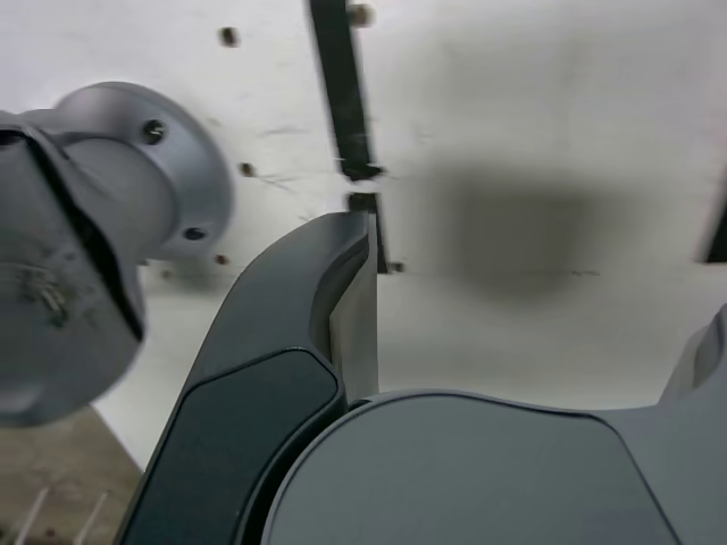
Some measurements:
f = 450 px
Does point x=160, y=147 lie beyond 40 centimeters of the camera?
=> No.
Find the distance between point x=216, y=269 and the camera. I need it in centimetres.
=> 29.1
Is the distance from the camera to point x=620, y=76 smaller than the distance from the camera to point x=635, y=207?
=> Yes.
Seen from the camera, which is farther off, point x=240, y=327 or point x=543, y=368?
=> point x=543, y=368
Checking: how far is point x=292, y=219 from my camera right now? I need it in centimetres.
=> 26.2
